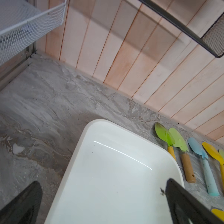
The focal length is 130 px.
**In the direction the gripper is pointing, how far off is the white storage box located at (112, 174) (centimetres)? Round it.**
About 14 cm.

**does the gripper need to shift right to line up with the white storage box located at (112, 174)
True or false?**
True.

